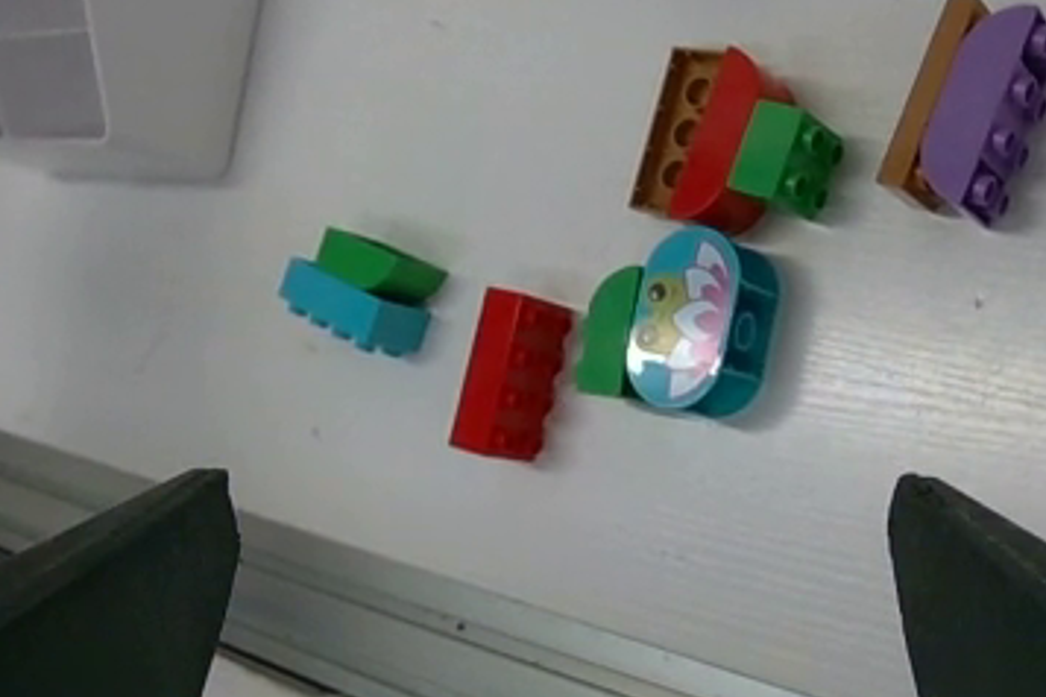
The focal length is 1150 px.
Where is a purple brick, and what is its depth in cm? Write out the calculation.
Location: (991, 109)
Edges: (953, 204), (1031, 5)
Apparent size = √((1031 - 953)² + (204 - 5)²) = 214 px
Actual size ≈ 6.2 cm
Depth = focal length · actual size / apparent size = 1150 · 6.2 / 214 = 33.3 cm
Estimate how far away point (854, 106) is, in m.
0.40
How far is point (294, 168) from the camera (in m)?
0.57
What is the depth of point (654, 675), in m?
0.42
